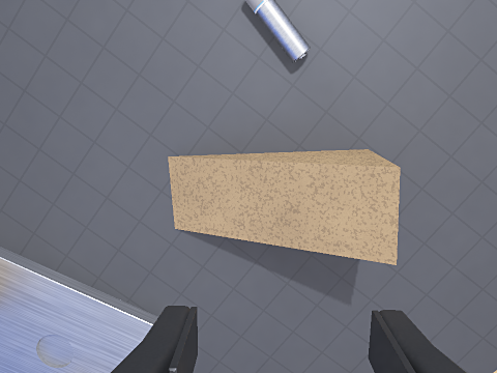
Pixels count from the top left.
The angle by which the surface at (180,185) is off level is 27°.
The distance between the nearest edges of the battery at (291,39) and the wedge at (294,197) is 6 cm.
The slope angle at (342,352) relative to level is 0°.
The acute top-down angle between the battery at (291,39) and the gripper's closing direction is 50°.
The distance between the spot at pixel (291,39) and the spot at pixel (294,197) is 10 cm.
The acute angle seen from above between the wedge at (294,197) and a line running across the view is 3°.
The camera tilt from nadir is 13°.
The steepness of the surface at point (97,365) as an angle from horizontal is 0°.
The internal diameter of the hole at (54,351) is 3 cm.
